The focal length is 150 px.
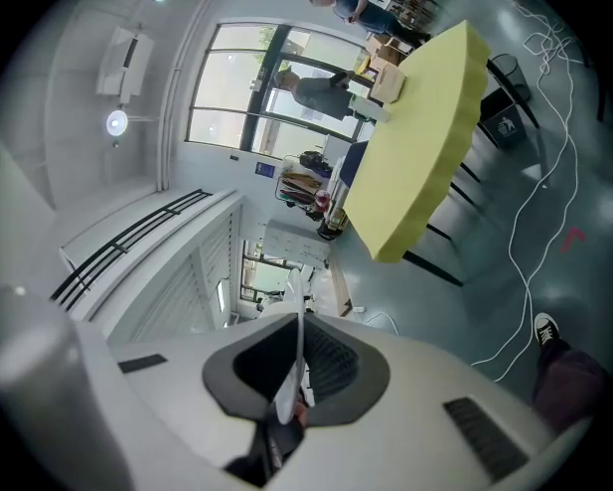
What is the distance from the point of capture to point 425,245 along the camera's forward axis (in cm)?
103.4

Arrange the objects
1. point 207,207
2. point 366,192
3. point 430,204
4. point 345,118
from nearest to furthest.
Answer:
1. point 430,204
2. point 366,192
3. point 207,207
4. point 345,118

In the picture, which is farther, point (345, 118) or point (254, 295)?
point (254, 295)

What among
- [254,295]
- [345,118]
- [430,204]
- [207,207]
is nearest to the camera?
[430,204]

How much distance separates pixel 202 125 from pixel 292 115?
2.403 m

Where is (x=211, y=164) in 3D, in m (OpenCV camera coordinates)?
(-2.429, -2.073, 3.161)

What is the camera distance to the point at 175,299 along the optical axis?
1989 mm

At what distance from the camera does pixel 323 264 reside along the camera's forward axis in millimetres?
4217

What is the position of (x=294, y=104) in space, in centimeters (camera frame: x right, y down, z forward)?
(-26.0, -325.2, 270.0)

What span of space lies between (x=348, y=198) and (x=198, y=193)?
13.465 feet

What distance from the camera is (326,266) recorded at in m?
4.164

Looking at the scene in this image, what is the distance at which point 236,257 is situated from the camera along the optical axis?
4714 millimetres

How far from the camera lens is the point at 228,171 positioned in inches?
128.98

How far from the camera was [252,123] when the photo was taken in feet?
9.470

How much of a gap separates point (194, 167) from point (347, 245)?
168.18 inches

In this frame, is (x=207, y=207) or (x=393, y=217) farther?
(x=207, y=207)

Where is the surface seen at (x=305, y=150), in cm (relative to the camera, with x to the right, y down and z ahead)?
(-1.7, -230.4, 327.9)

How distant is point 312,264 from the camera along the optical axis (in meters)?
4.233

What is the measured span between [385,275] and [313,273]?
372.5cm

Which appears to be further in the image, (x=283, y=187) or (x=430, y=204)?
(x=283, y=187)

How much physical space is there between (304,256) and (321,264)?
0.543 meters

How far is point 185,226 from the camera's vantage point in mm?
1921

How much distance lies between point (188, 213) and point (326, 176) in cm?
275.7
